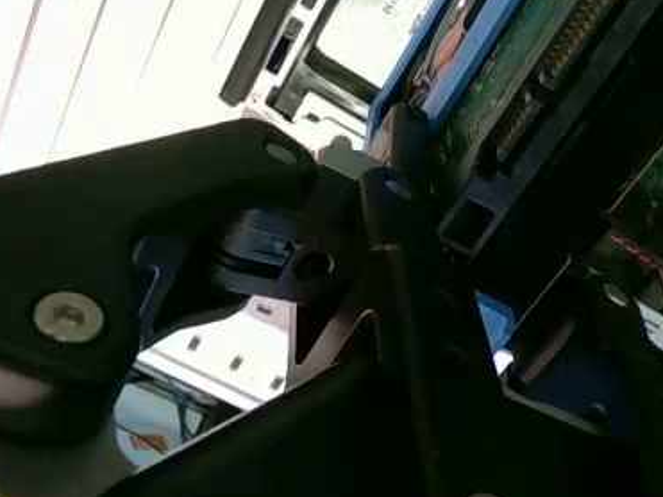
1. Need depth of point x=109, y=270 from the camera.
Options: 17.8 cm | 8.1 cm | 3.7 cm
8.1 cm
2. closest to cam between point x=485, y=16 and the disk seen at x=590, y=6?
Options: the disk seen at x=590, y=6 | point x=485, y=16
the disk seen at x=590, y=6
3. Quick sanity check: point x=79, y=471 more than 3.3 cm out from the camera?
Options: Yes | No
Yes
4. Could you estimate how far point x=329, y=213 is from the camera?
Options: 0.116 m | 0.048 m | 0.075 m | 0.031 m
0.116 m
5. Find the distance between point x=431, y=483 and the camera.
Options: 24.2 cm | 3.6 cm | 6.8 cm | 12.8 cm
6.8 cm
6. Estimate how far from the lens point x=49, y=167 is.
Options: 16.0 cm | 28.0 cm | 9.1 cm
9.1 cm
